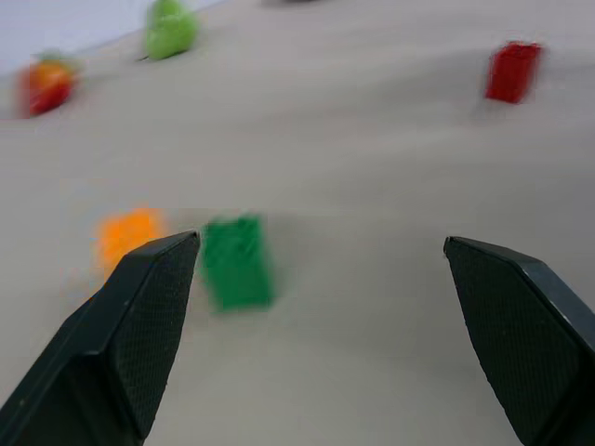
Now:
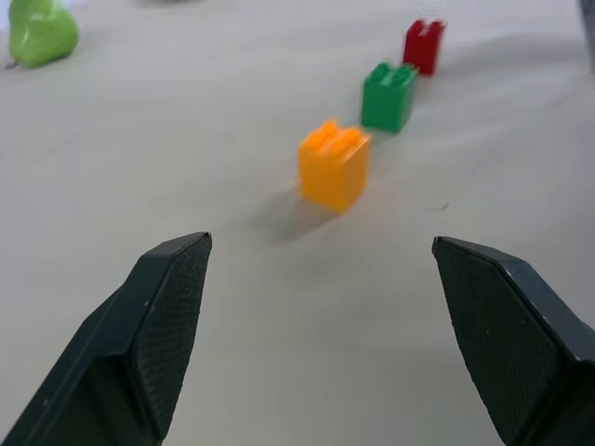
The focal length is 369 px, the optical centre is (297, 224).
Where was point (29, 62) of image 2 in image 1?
[156, 55]
